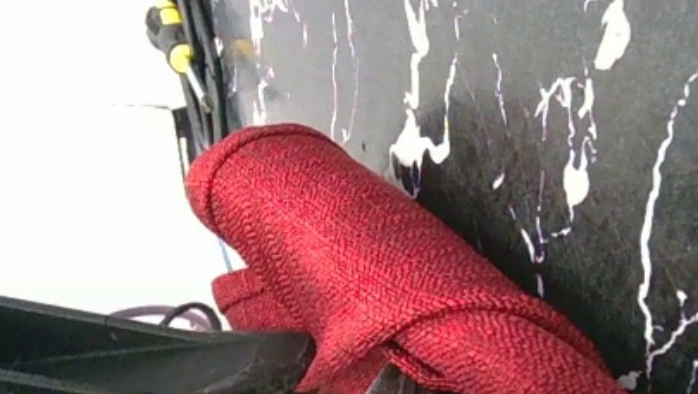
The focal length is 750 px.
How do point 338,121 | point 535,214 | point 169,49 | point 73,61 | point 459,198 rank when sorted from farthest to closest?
point 73,61
point 169,49
point 338,121
point 459,198
point 535,214

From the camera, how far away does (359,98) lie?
193 millimetres

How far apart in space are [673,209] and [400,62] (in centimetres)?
8.6

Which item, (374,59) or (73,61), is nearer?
(374,59)

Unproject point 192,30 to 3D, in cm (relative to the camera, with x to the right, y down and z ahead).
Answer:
(-7.7, -8.3, 40.6)

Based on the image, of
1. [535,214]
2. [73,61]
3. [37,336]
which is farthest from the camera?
[73,61]

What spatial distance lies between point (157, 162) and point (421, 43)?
0.523 meters

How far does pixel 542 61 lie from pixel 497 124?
0.018m

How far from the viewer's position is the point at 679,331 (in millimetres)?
87

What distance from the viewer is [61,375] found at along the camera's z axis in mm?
165

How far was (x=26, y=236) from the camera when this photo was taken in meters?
0.647

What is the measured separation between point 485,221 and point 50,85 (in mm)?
500

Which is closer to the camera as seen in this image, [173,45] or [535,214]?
[535,214]

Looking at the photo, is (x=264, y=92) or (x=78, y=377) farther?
(x=264, y=92)

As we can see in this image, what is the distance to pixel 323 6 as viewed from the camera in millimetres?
205

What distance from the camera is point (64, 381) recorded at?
16.3 cm

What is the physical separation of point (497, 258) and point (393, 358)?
0.026 meters

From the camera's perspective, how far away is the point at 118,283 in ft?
2.345

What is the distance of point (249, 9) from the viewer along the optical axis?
0.993ft

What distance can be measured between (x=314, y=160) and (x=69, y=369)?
0.069 meters

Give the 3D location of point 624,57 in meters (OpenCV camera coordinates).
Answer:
(0.034, -0.017, 0.089)

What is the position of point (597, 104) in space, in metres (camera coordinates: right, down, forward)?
(0.033, -0.012, 0.096)

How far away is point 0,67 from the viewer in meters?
0.553
